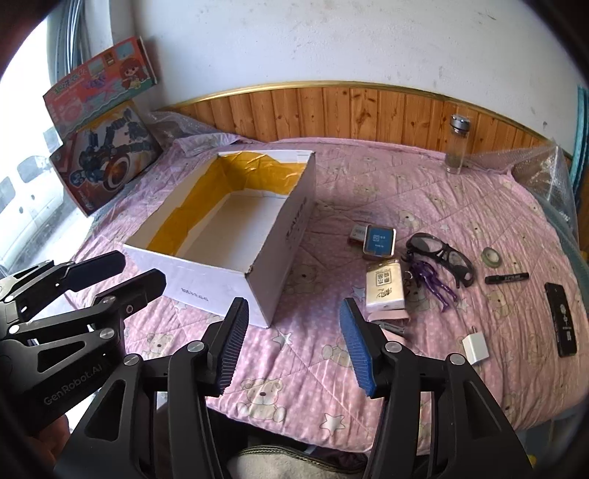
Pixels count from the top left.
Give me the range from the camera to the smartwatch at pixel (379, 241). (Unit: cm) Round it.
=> about 32 cm
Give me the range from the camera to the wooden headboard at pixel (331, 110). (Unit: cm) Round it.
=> about 67 cm
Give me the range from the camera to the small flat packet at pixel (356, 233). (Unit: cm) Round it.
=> about 39 cm
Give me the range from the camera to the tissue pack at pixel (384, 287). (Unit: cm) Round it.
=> about 29 cm
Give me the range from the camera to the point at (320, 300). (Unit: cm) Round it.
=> about 32 cm
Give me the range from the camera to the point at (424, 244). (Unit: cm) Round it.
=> about 36 cm
